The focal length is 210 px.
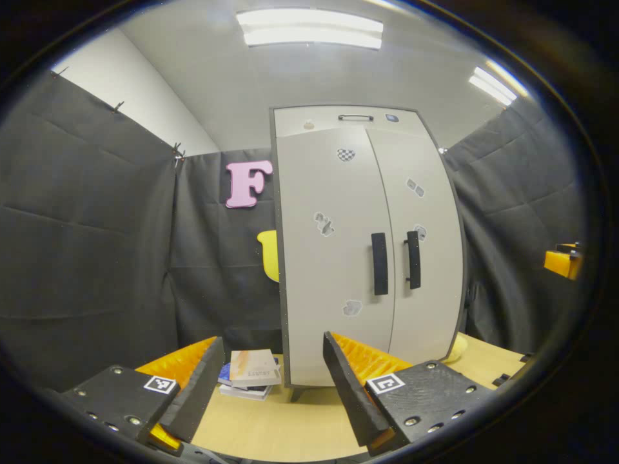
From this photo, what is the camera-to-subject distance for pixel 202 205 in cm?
113.7

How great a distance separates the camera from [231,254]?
3.623 feet

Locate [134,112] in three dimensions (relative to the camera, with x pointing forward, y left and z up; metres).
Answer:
(0.863, 1.237, 1.067)

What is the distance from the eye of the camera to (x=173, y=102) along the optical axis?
142.3cm

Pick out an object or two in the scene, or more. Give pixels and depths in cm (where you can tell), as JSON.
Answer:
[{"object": "tall pale grey shoe cabinet", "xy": [365, 245], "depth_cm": 47.2}, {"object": "light wooden table", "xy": [275, 425]}]

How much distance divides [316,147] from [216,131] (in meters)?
2.67

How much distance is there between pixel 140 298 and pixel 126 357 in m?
0.37

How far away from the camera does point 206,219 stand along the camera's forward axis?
1120mm

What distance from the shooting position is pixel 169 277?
3.110ft

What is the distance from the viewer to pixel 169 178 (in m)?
1.09

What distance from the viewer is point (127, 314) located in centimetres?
59.0

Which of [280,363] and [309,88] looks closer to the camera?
[280,363]

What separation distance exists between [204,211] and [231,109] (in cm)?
188.4

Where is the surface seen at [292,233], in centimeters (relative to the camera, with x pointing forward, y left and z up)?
(51.3, 4.2, -0.5)

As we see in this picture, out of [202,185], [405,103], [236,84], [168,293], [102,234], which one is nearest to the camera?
[102,234]

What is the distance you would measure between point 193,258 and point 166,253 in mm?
169

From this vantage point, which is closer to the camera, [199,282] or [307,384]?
[307,384]

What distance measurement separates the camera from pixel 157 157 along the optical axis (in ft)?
3.15
